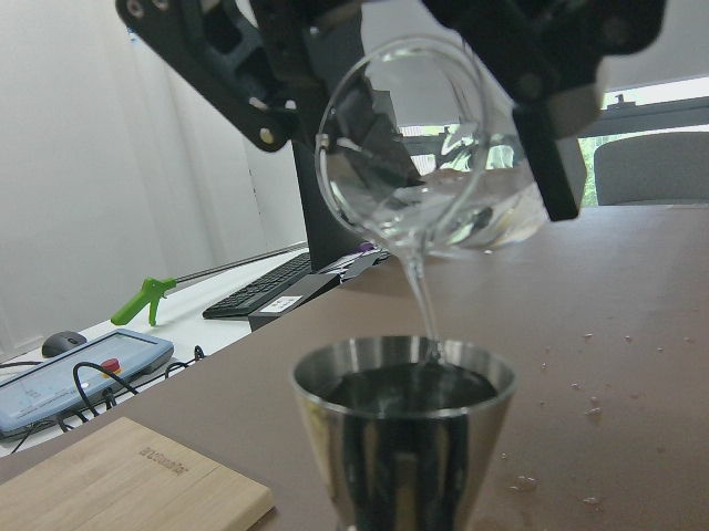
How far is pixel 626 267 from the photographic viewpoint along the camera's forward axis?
2.517 ft

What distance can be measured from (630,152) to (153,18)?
2102 mm

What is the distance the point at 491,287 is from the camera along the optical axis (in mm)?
787

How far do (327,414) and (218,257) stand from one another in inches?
100.57

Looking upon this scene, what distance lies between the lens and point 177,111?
242.1 cm

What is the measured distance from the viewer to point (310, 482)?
0.42m

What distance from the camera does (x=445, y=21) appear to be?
0.391 ft

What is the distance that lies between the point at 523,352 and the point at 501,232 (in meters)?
0.46

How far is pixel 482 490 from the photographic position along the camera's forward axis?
38.4 centimetres

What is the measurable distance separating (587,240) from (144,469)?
0.80 meters

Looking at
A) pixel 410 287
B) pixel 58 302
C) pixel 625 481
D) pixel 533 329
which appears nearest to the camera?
pixel 625 481

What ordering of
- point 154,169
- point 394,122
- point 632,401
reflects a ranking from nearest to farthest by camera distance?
point 394,122 → point 632,401 → point 154,169

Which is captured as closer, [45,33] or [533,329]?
[533,329]

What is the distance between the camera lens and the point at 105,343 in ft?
3.39

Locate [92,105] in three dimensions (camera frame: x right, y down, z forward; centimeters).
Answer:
(-124.3, -77.2, 243.4)

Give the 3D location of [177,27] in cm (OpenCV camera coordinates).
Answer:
(-4.9, -6.6, 14.1)

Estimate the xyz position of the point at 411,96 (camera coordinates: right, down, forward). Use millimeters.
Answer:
(15, -44, 133)

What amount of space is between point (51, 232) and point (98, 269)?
0.27m

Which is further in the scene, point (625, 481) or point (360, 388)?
point (625, 481)

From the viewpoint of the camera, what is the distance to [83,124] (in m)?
2.41

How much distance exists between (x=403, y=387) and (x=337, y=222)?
803 mm

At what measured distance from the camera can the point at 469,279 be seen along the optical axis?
2.750 ft
